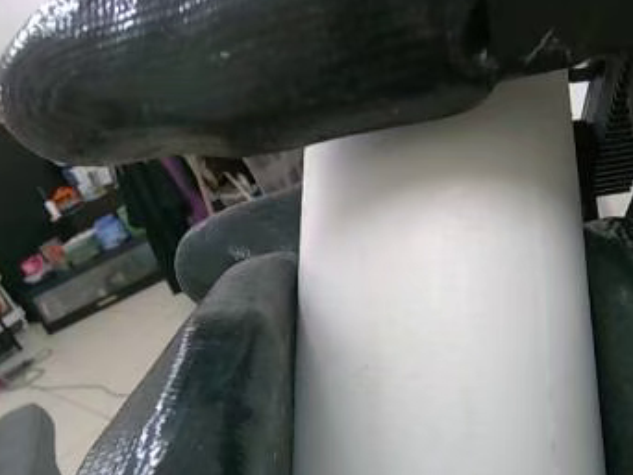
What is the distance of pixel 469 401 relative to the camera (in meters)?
0.072

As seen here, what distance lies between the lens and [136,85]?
0.067 m

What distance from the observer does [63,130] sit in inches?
2.89

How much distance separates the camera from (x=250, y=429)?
66 mm

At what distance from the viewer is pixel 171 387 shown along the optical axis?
0.223 feet

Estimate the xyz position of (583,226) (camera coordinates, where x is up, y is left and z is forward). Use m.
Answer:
(0.001, -0.032, 0.086)

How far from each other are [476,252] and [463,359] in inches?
0.44

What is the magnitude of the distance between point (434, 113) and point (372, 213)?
1.4cm

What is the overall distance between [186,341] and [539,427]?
3.5 cm

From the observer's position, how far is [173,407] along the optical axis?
6.6 cm

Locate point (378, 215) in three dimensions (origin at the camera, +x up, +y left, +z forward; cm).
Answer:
(0.2, -0.7, 8.1)

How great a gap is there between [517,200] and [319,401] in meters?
0.029

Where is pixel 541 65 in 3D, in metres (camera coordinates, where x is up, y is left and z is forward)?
(0.016, -0.022, 0.070)

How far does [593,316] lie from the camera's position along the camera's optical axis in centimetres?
7.8

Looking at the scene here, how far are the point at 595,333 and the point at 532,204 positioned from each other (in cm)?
1.5

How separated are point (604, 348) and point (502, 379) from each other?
0.039 ft

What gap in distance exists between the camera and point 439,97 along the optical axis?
6.9 cm

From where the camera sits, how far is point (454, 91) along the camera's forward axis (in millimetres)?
68
